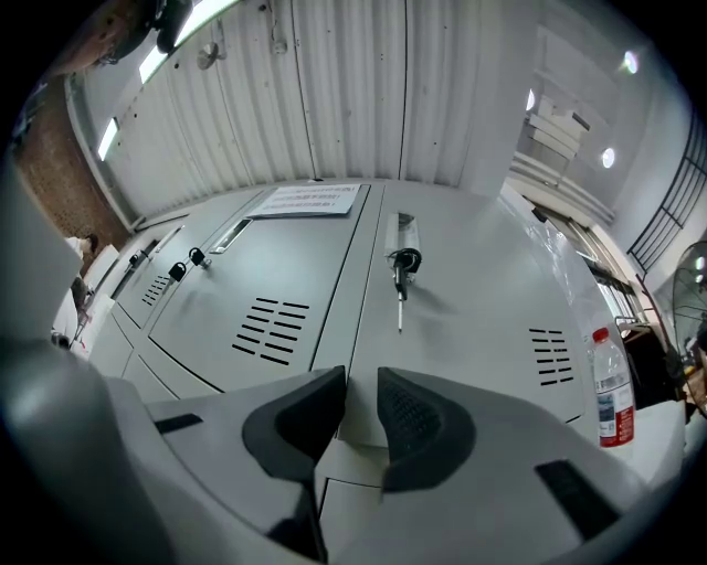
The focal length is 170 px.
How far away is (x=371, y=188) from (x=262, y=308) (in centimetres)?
32.0

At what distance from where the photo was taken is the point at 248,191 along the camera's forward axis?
0.400 meters

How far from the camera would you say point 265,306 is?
0.163 m

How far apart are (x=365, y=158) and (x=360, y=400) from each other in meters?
1.528

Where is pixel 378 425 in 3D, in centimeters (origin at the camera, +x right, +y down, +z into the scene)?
(1.4, 10.0, 9.8)

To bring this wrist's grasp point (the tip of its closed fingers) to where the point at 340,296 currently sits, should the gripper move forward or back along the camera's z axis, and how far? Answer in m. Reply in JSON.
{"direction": "forward", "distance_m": 0.061}

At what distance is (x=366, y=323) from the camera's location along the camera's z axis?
0.485ft

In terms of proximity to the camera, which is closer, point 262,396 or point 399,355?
point 262,396

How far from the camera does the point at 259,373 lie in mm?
122

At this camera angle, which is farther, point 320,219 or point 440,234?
point 320,219

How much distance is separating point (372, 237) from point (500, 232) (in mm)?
231

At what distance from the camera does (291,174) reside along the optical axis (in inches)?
52.28

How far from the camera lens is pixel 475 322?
0.141m

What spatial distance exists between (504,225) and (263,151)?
1.831 m

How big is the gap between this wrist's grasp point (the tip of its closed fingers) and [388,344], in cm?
4.3

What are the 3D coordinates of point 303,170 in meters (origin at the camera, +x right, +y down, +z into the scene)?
(-0.496, -1.041, 1.290)

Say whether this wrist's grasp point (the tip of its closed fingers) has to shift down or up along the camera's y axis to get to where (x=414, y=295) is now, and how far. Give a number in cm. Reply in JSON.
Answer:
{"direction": "up", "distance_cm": 4.4}

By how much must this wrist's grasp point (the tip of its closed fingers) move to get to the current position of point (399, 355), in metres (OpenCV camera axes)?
(0.040, 0.004, 0.022)

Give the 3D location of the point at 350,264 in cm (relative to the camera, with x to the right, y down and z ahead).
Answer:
(-0.9, -2.5, 19.4)

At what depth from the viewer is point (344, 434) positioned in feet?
0.313

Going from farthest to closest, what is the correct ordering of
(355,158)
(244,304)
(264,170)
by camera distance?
(264,170)
(355,158)
(244,304)

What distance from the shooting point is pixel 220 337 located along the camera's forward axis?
0.462 feet

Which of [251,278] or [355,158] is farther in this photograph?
[355,158]

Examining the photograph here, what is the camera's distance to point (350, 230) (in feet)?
0.773

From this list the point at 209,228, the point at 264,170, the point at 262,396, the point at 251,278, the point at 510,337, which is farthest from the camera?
the point at 264,170

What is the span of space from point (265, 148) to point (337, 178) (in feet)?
2.395

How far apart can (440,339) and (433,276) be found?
0.240 feet
